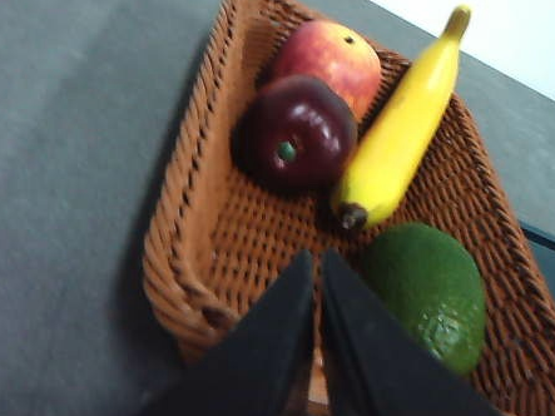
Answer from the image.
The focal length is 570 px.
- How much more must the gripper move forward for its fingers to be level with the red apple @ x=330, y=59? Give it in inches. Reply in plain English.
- The gripper's remaining advance to be level with the red apple @ x=330, y=59 is 8.9 in.
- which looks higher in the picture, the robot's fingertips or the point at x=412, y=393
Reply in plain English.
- The robot's fingertips are higher in the picture.
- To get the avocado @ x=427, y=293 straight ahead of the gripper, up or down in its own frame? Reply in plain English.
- In the tool frame, the vertical direction toward the avocado @ x=427, y=293 is down.
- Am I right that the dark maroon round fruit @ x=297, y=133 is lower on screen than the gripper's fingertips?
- No.
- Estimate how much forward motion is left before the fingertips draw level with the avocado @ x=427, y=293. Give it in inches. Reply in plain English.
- The avocado @ x=427, y=293 lies ahead of the gripper tips, along the gripper axis, by 3.8 in.
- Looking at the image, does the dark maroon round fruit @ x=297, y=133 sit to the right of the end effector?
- no
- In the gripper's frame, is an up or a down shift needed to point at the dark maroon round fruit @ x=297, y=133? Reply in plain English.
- In the gripper frame, pointing straight at the dark maroon round fruit @ x=297, y=133 requires the gripper to move down.
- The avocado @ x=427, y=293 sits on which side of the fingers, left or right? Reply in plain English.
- The lateral correction needed for the avocado @ x=427, y=293 is to the right.
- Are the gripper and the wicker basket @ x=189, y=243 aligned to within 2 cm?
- no
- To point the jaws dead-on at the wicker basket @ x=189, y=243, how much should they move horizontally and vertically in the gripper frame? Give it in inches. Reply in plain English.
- The sideways and vertical offset from the gripper's axis to the wicker basket @ x=189, y=243 is 1.7 in left and 1.2 in down.
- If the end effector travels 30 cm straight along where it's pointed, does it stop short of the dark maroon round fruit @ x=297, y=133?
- no
